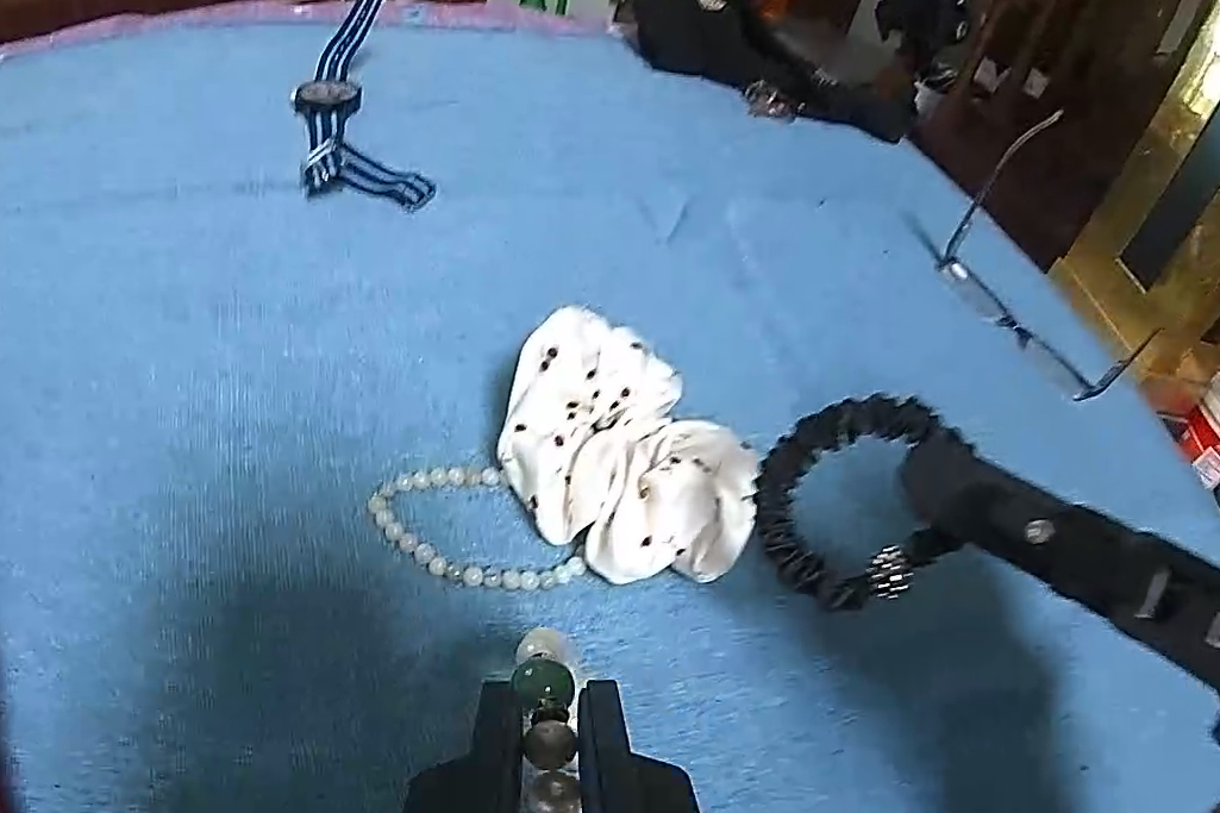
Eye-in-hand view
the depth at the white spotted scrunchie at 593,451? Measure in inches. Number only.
8

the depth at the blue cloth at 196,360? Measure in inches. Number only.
10

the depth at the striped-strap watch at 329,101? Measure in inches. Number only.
14

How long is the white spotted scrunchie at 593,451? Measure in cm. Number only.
9

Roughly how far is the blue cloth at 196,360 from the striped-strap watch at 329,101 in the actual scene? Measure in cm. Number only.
21

